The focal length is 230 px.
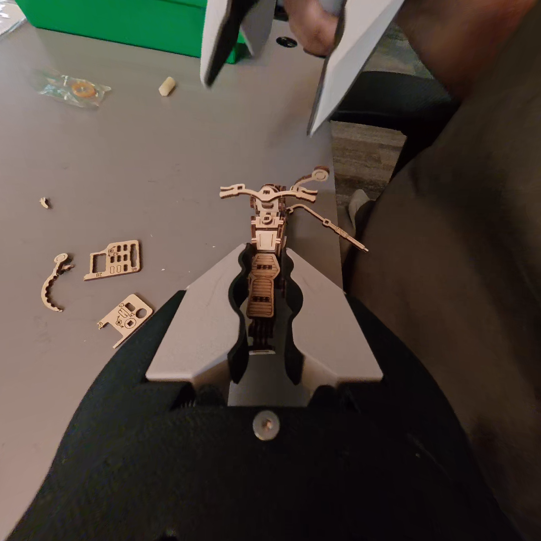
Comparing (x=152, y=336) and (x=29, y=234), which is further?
(x=29, y=234)

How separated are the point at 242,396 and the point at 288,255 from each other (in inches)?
3.84

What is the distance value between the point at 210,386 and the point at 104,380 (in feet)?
0.098

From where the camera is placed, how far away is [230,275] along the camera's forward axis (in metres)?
0.104

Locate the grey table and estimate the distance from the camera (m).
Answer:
[146,164], 0.222 m

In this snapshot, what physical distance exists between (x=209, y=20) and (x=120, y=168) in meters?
0.158

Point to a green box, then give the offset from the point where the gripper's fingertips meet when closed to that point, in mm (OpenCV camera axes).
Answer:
[122, 26], offset (-187, -294, 134)

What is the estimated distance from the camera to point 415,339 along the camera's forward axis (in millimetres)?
165

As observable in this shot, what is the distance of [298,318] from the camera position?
83 millimetres

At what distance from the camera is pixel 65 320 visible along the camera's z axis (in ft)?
0.507

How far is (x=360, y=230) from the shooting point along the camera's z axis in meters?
0.234

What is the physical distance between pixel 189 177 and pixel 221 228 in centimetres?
6.6

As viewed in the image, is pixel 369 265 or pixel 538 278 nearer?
pixel 538 278

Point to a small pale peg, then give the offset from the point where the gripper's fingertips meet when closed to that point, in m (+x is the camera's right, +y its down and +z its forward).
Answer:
(166,86), offset (-0.121, -0.200, 0.112)

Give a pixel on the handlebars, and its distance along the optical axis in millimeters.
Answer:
(268, 194), 141 millimeters

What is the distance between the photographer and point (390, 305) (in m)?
0.182

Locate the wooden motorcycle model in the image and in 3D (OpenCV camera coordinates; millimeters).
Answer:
(265, 281), at (-3, 6, 132)

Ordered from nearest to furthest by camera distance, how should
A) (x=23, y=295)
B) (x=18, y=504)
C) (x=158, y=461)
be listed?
(x=158, y=461) → (x=18, y=504) → (x=23, y=295)

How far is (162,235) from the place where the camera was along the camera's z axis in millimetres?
191

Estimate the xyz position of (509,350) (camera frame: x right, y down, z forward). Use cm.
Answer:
(13.8, 4.6, 13.1)

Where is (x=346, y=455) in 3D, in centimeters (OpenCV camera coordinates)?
(1.5, 3.7, 4.6)

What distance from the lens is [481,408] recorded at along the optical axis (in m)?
0.138
